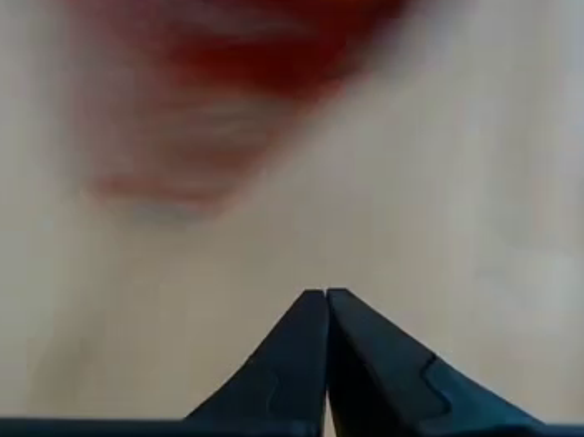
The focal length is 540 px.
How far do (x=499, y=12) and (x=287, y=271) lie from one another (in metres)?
0.147

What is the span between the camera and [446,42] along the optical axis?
21.7cm

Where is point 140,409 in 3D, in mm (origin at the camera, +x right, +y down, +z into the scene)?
(-44, 55, 154)

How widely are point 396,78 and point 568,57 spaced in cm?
9.0

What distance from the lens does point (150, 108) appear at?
170 millimetres

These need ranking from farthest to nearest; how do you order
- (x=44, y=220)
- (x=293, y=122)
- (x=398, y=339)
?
(x=293, y=122), (x=44, y=220), (x=398, y=339)

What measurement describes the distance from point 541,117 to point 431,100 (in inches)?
2.10

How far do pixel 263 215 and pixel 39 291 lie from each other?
7.2cm

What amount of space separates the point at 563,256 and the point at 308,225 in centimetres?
10.9

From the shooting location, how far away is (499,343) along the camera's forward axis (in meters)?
0.201

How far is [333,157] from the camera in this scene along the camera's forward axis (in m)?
0.190

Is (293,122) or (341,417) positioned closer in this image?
(341,417)

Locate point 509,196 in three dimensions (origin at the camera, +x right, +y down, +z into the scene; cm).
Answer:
(8.5, -0.9, 21.4)

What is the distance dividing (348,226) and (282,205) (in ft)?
0.082

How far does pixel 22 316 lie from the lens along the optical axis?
0.147 metres

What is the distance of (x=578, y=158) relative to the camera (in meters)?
0.230

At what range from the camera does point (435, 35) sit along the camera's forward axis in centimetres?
21.5

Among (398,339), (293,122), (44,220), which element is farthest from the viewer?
(293,122)

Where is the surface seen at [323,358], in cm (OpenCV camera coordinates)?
(0.4, 1.9, 7.4)

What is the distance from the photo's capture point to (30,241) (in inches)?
5.97

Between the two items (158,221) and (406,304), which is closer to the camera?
(158,221)

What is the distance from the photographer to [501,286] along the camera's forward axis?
8.07 inches

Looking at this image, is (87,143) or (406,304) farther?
(406,304)
